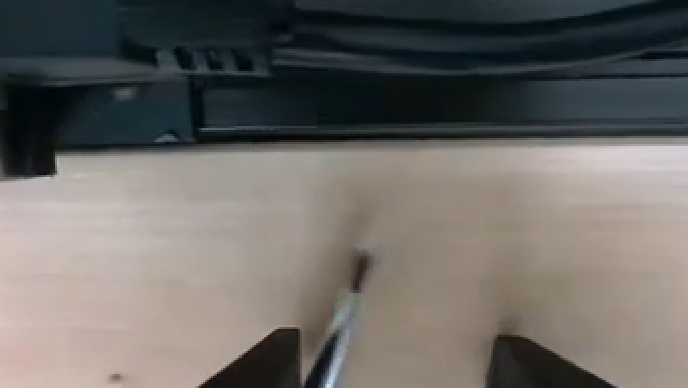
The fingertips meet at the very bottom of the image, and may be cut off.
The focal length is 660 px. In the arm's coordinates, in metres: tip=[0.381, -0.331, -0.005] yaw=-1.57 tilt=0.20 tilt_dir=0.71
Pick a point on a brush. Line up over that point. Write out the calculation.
Brush: at (333, 358)
Where the gripper would land: (414, 372)
Offset right in the picture ≈ -0.012 m
Offset up in the picture ≈ 0.004 m
Picture right, in the arm's axes = (cos(yaw), sin(yaw)) = (cos(-1.57), sin(-1.57)) = (0.001, -1.000)
Picture up, in the arm's axes = (-sin(yaw), cos(yaw)) = (1.000, 0.001)
Move = offset right × picture right + offset up × picture up = -0.012 × (0.001, -1.000) + 0.004 × (1.000, 0.001) = (0.004, 0.012) m
Goal = tip + move = (0.381, -0.331) + (0.004, 0.012) = (0.385, -0.319) m
Distance to move = √(0.004² + 0.012²) = 0.013 m
Already lined up (within 0.02 m)? 0.013 < 0.02, so yes
